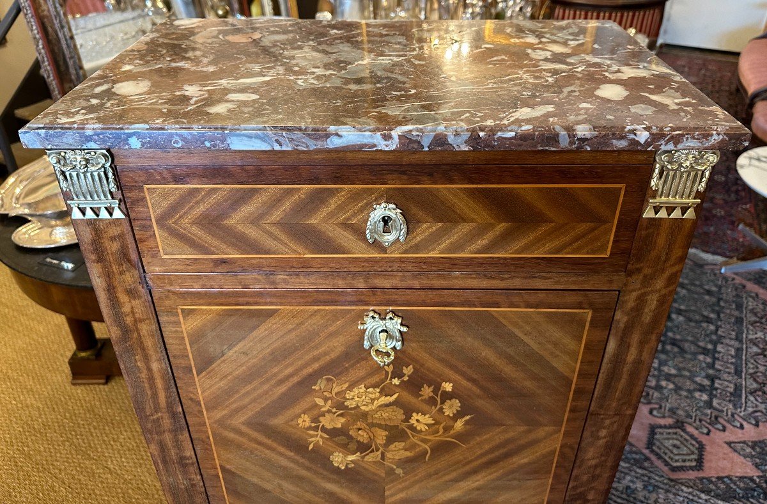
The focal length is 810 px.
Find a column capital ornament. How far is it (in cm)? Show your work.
Pixel: (87, 183)
Endpoints: (64, 150), (112, 218)
Size in pixels = sqrt((112 - 64)^2 + (218 - 150)^2) = 83 px
True size: about 8.2 cm
Depth = focal length * true size / size in pixels = 810 * 8.2 / 83 = 80.0 cm
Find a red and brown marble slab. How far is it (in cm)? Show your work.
Pixel: (386, 89)
Endpoints: (26, 126), (745, 132)
Size in pixels = sqrt((745 - 26)^2 + (132 - 126)^2) = 719 px
True size: about 74.9 cm
Depth = focal length * true size / size in pixels = 810 * 74.9 / 719 = 84.4 cm
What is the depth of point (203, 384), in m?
0.942
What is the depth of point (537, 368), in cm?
92.4
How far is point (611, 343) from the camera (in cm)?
90.2
